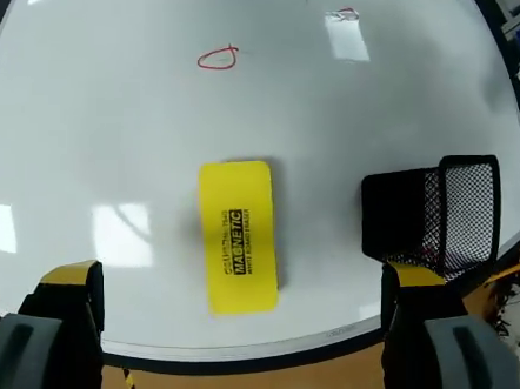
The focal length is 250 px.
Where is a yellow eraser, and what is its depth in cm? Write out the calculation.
Position in the image: (234, 188)
Endpoints: (204, 239), (273, 235)
Apparent span = sqrt((273 - 204)^2 + (239 - 235)^2) = 69 px
Physical span ≈ 4.7 cm
Depth = focal length * physical span / apparent span = 250 * 4.7 / 69 = 17.0 cm
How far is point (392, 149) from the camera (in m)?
0.20
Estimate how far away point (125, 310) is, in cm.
17.1
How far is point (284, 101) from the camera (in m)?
0.20
